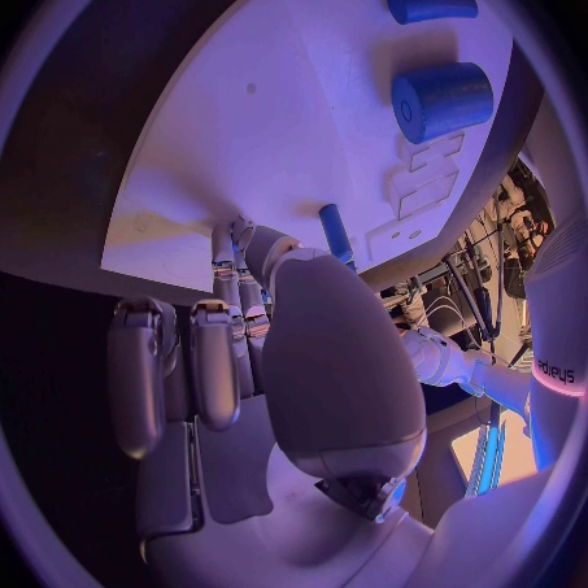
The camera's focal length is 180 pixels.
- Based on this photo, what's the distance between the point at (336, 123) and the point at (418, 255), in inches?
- 16.4 inches
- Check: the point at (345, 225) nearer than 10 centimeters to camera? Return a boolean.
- false
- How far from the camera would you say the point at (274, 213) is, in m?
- It's 0.138 meters away.
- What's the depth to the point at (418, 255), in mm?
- About 378 millimeters.
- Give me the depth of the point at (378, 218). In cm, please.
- That's 18.5 centimeters.
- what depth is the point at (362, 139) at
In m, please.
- About 0.094 meters from the camera.
